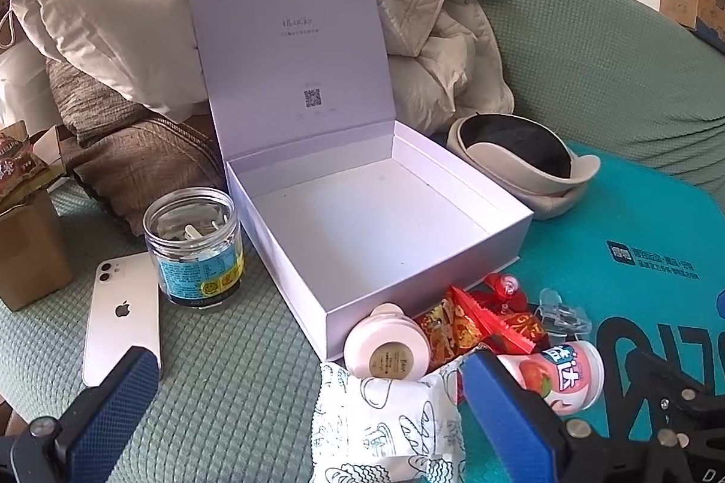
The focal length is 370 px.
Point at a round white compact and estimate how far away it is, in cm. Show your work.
Location: (385, 346)
Opposite edges: (346, 339), (428, 343)
Apparent size = sqrt((428 - 346)^2 + (343 - 339)^2) = 82 px
True size: about 5.4 cm
Distance = focal length * true size / apparent size = 370 * 5.4 / 82 = 24.4 cm
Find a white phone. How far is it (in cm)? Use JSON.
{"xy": [122, 319], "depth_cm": 28.2}
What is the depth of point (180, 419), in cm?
22.6
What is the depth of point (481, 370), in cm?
9.5
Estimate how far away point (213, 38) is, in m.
0.325
